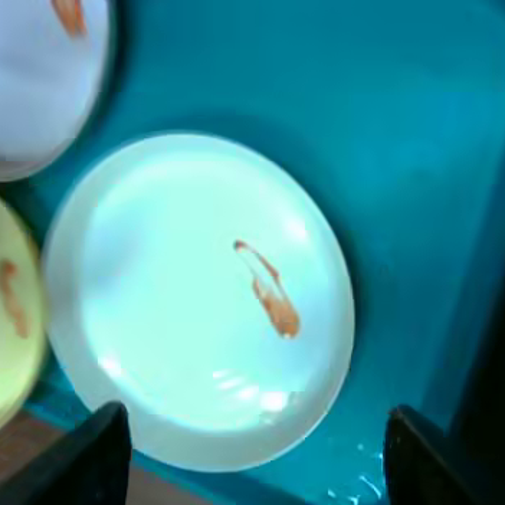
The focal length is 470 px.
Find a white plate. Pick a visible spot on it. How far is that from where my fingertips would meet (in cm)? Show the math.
Where the fingertips would meet: at (253, 428), depth ≈ 9.5 cm
White plate: at (202, 301), depth ≈ 29.1 cm
Forward = object depth - fingertip depth = 29.1 - 9.5 = 19.6 cm
Right of the fingertips ≈ -3.3 cm
Down from the fingertips ≈ -0.7 cm
Total distance = √(forward² + right² + down²) = √(19.6² + (-3.3)² + (-0.7)²) = 19.9 cm
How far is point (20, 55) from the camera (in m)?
0.322
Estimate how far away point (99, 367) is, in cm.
31.8
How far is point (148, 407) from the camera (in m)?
0.308
